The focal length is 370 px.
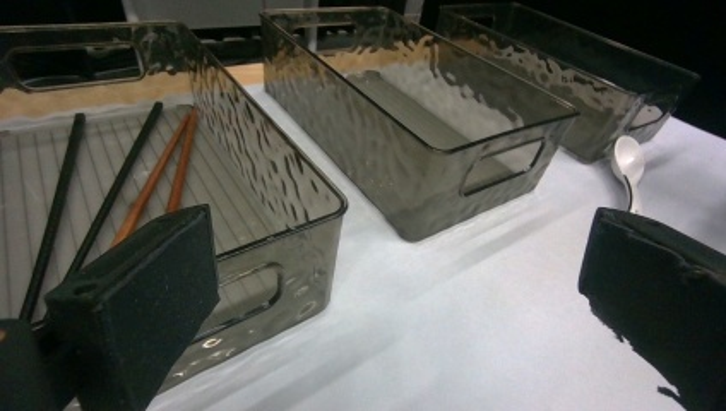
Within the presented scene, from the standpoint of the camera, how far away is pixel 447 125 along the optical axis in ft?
1.282

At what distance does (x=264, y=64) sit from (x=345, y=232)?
0.218m

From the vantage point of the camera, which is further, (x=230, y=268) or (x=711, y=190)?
(x=711, y=190)

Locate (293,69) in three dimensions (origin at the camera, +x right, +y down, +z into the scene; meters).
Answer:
(-0.061, -0.120, 0.325)

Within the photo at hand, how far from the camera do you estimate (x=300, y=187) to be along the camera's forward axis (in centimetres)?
20.2

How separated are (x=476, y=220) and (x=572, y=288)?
0.080 meters

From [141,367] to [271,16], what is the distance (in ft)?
1.198

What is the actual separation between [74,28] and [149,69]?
0.056 meters

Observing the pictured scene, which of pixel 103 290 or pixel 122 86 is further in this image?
pixel 122 86

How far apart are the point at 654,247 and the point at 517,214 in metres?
0.245

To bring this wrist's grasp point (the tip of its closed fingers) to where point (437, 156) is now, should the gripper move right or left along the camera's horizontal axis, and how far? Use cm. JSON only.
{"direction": "right", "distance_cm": 3.2}

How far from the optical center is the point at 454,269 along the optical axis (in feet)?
0.814

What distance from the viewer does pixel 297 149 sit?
0.191 m

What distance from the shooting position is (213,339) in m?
0.163

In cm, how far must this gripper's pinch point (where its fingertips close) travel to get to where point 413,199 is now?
12.8

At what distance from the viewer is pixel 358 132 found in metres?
0.268

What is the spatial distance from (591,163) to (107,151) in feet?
1.439

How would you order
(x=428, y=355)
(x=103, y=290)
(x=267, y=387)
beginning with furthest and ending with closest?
1. (x=428, y=355)
2. (x=267, y=387)
3. (x=103, y=290)

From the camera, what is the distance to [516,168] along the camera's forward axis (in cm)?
34.0

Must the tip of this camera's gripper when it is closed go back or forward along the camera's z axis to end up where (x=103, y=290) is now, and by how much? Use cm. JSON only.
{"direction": "back", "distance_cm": 5.9}

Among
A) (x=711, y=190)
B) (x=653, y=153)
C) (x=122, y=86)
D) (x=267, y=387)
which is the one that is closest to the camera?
(x=267, y=387)

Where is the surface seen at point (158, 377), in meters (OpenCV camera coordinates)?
(-0.036, 0.030, 0.065)

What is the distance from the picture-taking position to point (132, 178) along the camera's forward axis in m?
0.267

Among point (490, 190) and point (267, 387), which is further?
point (490, 190)

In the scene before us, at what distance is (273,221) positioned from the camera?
25.5 centimetres

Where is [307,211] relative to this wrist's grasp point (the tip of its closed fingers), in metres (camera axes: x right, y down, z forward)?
(-0.040, -0.005, 0.089)

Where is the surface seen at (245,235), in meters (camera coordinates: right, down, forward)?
(-0.077, 0.019, 0.242)
